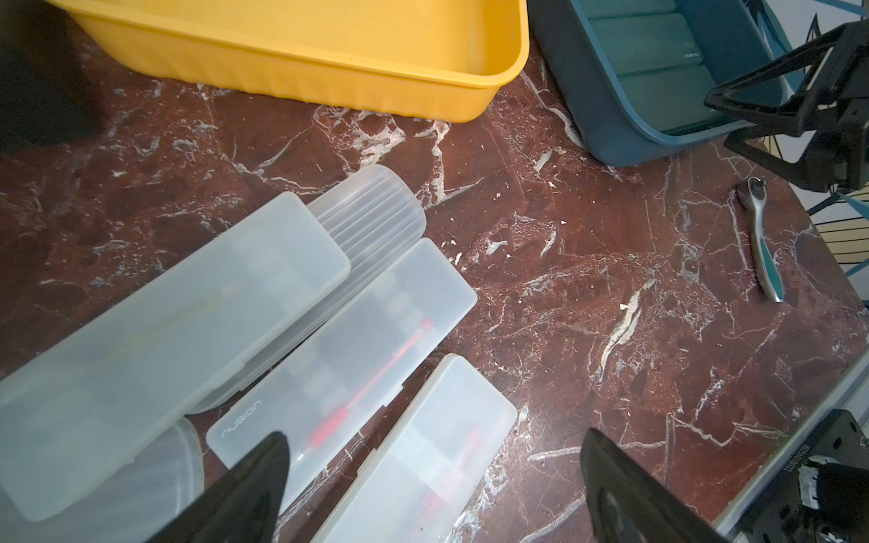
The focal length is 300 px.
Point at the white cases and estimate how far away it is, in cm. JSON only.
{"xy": [358, 357], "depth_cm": 22.5}
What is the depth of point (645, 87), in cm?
35.3
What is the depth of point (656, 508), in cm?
6.4
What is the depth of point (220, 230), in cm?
23.8
